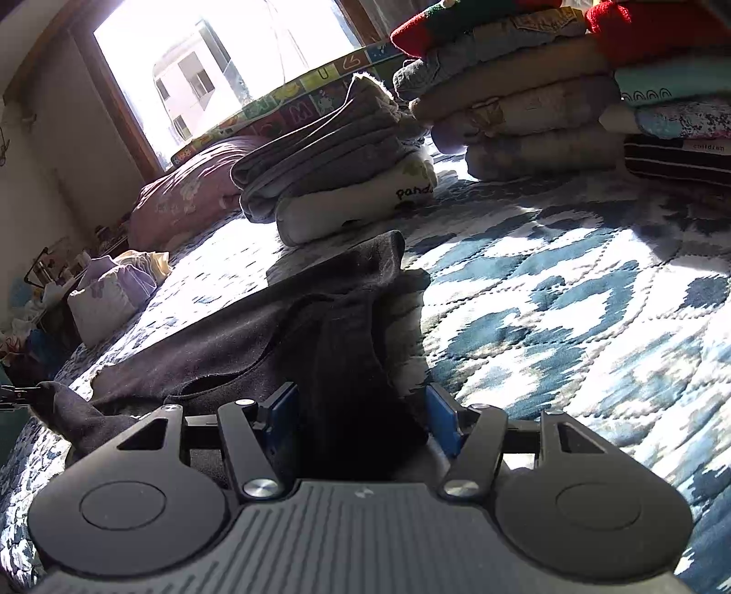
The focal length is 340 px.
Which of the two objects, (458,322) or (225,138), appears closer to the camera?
(458,322)

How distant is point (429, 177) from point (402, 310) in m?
0.21

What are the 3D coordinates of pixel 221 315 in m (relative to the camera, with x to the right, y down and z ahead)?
(-0.139, 0.007, 0.321)

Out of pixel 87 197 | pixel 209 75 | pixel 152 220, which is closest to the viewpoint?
pixel 152 220

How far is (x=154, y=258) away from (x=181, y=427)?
0.91 m

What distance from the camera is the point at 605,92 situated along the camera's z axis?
0.657ft

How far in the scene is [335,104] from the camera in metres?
1.50

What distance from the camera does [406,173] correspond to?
1.152 ft

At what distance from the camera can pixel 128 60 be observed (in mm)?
1256

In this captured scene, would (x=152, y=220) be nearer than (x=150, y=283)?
No

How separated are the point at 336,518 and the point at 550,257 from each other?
19.9cm

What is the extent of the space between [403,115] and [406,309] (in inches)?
10.65

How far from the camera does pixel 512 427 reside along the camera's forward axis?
0.271 feet

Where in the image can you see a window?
(219, 68)

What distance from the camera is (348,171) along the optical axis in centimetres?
37.4

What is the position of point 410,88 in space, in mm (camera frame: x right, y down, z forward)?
(53, -238, 311)

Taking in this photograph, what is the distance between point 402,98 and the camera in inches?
12.83

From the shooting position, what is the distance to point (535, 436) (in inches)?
3.05
